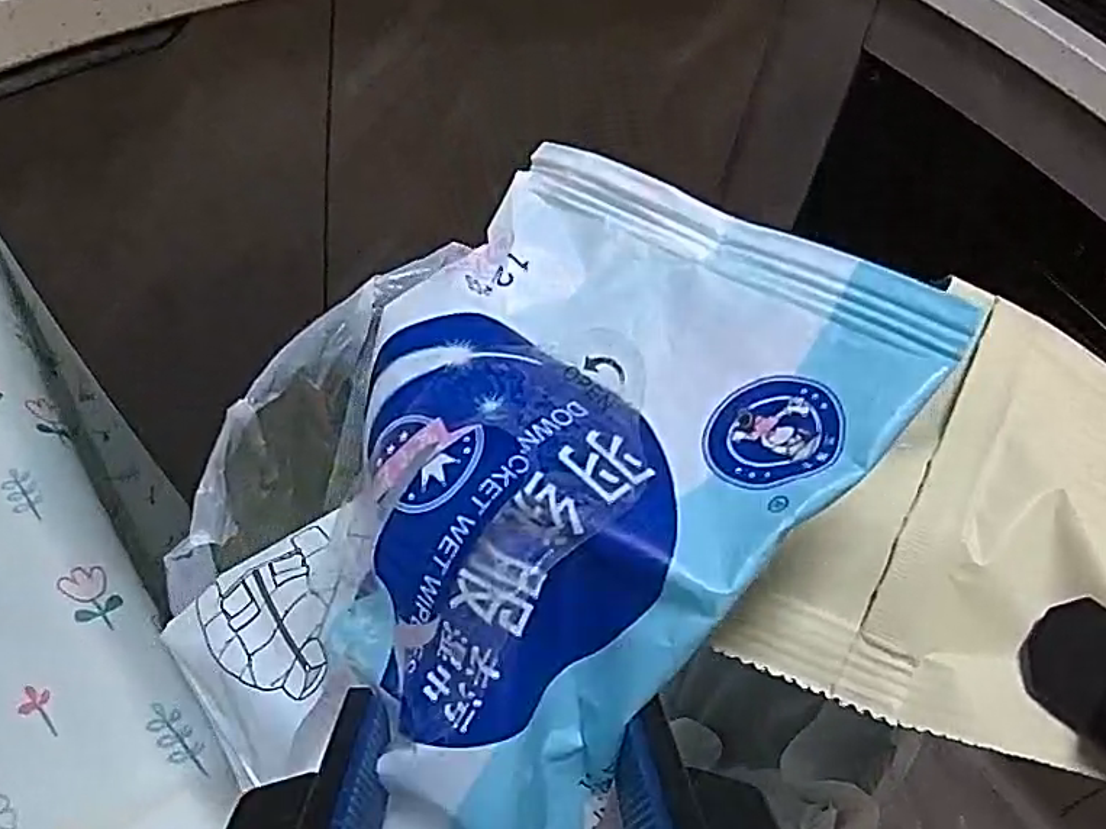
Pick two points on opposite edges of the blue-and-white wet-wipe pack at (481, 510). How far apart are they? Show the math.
Actual size ≈ 5.4 cm
Opposite edges: (365, 420), (682, 665)
Apparent size = √((682 − 365)² + (665 − 420)²) = 401 px
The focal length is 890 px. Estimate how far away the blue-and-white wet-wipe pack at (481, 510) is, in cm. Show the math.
Depth = focal length × actual size / apparent size = 890 × 5.4 / 401 = 12.0 cm
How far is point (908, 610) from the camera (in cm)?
14.3
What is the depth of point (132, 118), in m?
0.466
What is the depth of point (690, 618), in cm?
10.5
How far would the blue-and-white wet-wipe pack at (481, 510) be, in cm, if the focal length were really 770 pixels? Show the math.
Depth = focal length × actual size / apparent size = 770 × 5.4 / 401 = 10.4 cm
